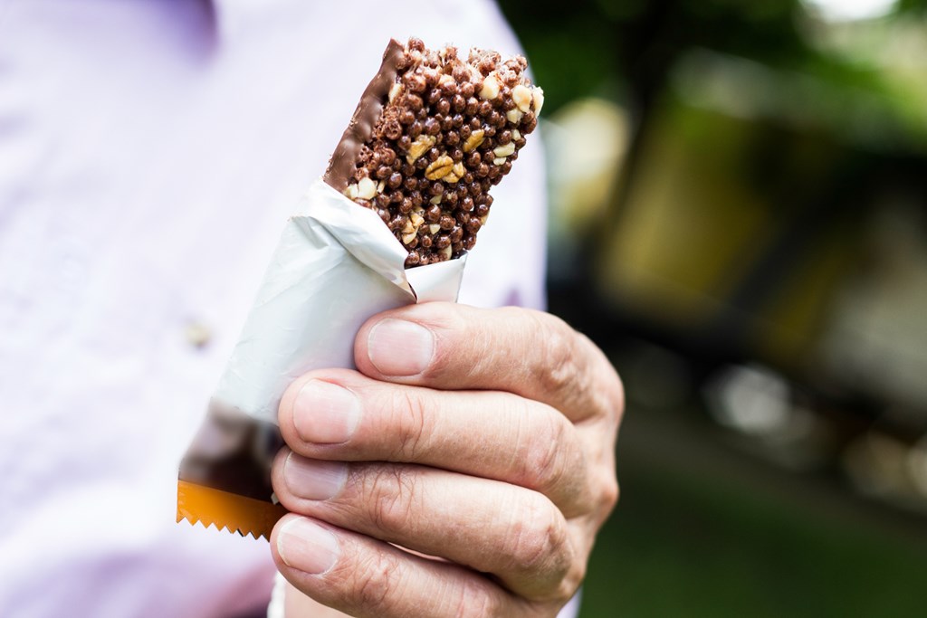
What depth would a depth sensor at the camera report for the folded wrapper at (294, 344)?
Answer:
11.6 inches.
